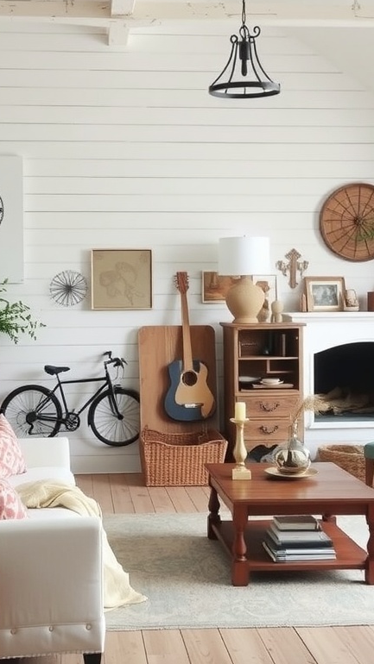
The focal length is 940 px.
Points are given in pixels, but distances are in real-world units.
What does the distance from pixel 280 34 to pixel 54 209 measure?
7.24ft

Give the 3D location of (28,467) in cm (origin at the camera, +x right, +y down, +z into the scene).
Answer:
(-88, 75, 518)

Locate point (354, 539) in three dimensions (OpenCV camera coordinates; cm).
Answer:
(92, 114, 519)

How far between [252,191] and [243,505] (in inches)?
136

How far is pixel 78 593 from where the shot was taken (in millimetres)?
3315

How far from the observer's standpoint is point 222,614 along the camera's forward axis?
13.2 feet

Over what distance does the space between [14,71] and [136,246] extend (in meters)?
1.61

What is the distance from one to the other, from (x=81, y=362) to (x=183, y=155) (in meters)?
1.77

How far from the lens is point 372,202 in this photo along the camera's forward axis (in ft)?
24.1

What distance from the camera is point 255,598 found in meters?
4.23

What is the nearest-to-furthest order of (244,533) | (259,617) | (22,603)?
(22,603), (259,617), (244,533)

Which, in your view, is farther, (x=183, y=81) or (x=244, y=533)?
(x=183, y=81)

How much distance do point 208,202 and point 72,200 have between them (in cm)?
105

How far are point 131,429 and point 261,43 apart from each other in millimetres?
3150

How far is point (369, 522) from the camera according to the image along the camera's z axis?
438cm

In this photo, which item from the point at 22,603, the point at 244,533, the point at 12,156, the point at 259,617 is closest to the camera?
the point at 22,603

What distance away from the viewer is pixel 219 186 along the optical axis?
7203 millimetres

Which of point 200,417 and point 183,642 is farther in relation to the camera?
point 200,417

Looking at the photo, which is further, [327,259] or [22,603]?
[327,259]

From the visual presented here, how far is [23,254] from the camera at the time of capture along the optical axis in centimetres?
703

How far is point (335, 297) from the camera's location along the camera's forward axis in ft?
23.9

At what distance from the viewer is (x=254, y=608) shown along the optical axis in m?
4.10

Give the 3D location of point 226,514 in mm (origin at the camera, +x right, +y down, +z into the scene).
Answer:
(245, 1129, 5818)
